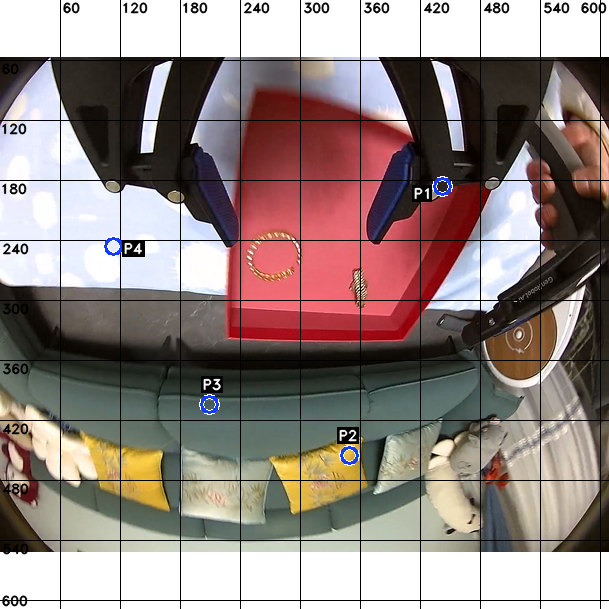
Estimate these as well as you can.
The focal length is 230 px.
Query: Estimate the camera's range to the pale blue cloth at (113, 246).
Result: 7.6 inches
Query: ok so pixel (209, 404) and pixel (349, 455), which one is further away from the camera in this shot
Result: pixel (349, 455)
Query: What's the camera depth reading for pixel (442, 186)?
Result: 2.6 inches
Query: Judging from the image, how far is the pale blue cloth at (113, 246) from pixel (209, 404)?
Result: 22.3 inches
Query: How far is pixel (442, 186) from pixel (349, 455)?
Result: 44.2 inches
